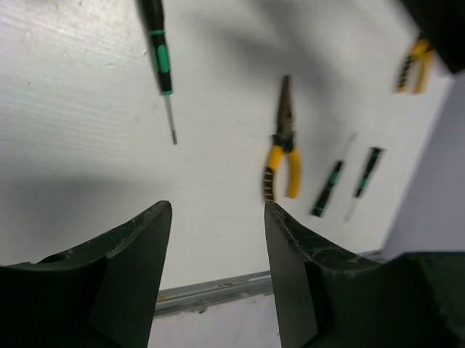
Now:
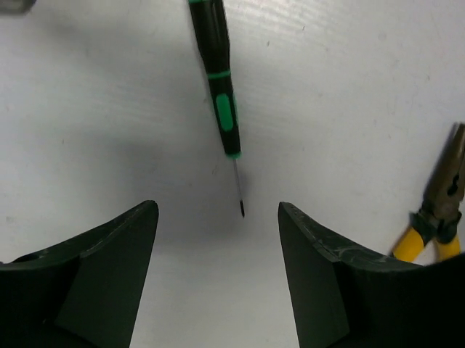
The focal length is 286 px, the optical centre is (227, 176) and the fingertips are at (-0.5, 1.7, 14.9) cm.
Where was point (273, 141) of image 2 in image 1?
[191, 84]
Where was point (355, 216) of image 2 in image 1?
[243, 139]
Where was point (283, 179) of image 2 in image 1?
[199, 112]
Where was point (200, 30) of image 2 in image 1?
[146, 1]
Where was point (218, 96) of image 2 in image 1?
[159, 46]
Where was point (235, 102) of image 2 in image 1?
[168, 52]
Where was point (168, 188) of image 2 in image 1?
[120, 124]
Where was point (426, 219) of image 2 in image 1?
[280, 136]
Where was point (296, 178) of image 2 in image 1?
[207, 112]
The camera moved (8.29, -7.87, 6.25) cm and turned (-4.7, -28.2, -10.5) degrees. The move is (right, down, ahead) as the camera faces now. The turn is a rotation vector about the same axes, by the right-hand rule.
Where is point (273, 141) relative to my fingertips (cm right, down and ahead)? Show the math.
Same point in image 1: (191, 84)
Lens distortion: small
Corrected for the turn = (191, 84) rotated by (4.7, 28.2, 10.5) degrees = (360, 57)
Shift in x = 360 − 273 = 87 px
Pixels from centre = 360 − 227 = 133 px
Depth = (focal length × move right − pixels from centre × move ahead) ÷ shift = (286 × 8.29 − 133 × 6.25) ÷ 87 = (2370.94 − 831.25) ÷ 87 = 1539.69 ÷ 87 = 17.7 cm
Right of the camera = (x − centre x) × depth ÷ focal length = (273 − 227) × 17.7 ÷ 286 = 2.8 cm
Down from the camera = (y − centre y) × depth ÷ focal length = (141 − 176) × 17.7 ÷ 286 = -2.2 cm
From the fingertips = (right, down, depth) − fingertips = (2.8, -2.2, 17.7) − (-0.5, 1.7, 14.9) = (3.3, -3.9, 2.8) cm
Is that point where the fingertips would close? no
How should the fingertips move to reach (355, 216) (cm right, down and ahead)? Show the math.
Same point in image 1: (243, 139)
Lens distortion: small
Corrected for the turn = (243, 139) rotated by (4.7, 28.2, 10.5) degrees = (413, 125)
Shift in y = 125 − 216 = -91 px
Pixels from centre = 125 − 176 = -51 px
Depth = (focal length × move down − pixels from centre × move ahead) ÷ shift = (286 × (-7.87) − (-51) × 6.25) ÷ (-91) = (-2250.82 − (-318.75)) ÷ (-91) = -1932.07 ÷ (-91) = 21.2 cm
Right of the camera = (x − centre x) × depth ÷ focal length = (355 − 227) × 21.2 ÷ 286 = 9.5 cm
Down from the camera = (y − centre y) × depth ÷ focal length = (216 − 176) × 21.2 ÷ 286 = 3.0 cm
From the fingertips = (right, down, depth) − fingertips = (9.5, 3.0, 21.2) − (-0.5, 1.7, 14.9) = (10.0, 1.3, 6.3) cm
Is that point where the fingertips would close? no
